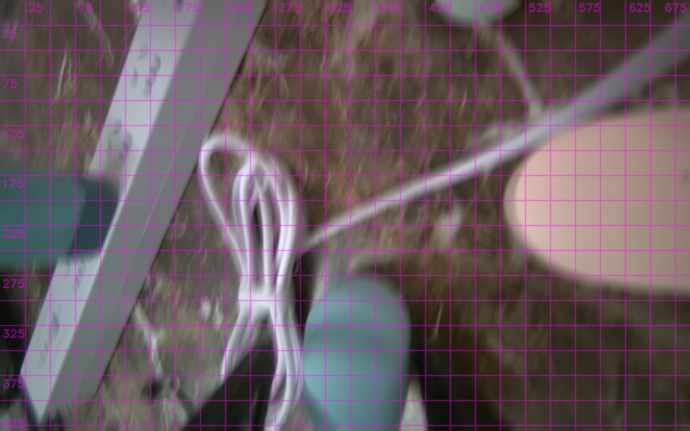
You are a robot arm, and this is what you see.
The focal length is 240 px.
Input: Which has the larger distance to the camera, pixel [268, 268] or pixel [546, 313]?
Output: pixel [268, 268]
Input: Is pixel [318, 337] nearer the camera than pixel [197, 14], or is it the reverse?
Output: pixel [318, 337]
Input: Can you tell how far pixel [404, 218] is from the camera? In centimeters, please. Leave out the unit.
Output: 10.4
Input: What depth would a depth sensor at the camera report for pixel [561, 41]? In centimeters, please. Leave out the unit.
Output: 8.4
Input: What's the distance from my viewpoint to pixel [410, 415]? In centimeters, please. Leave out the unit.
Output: 10.2
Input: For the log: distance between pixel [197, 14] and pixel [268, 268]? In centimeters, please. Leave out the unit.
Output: 11.6
